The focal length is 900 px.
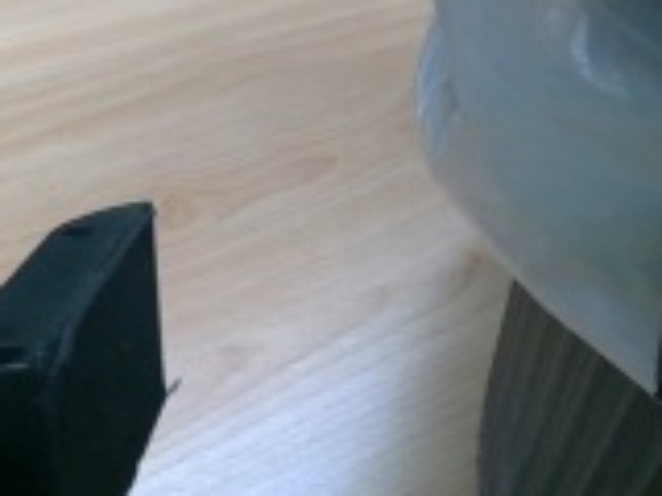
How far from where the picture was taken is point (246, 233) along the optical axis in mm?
292

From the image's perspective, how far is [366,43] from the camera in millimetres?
357

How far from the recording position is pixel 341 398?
0.256 meters

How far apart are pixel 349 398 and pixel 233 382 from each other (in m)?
0.033

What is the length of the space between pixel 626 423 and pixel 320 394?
0.126 metres

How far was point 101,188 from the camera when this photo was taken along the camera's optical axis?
301 mm

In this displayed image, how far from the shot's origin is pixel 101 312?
3.33 inches

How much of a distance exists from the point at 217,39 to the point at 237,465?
0.597ft

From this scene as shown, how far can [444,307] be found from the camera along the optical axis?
0.278 meters

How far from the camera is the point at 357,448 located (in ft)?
0.808

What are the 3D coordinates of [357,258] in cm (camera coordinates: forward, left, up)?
(28.8, -0.9, -0.3)

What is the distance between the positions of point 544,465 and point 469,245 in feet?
0.389

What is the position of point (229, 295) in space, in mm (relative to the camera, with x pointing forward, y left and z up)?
(276, 31, -14)

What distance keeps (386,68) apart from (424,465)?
0.542ft

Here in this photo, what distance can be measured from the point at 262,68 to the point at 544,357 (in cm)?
19.9

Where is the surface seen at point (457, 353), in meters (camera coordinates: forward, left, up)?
(0.268, -0.037, -0.031)

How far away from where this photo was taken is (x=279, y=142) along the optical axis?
0.320m

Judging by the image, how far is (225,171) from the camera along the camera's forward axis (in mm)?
309
